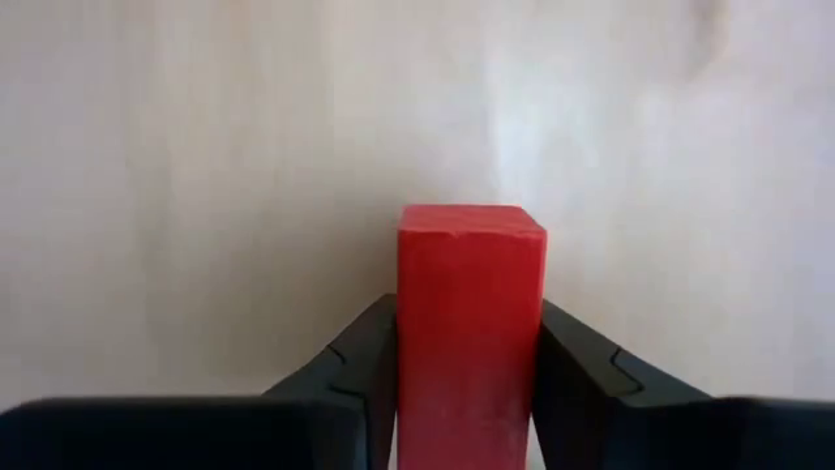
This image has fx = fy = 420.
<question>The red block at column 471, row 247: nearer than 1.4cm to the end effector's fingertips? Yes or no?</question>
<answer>no</answer>
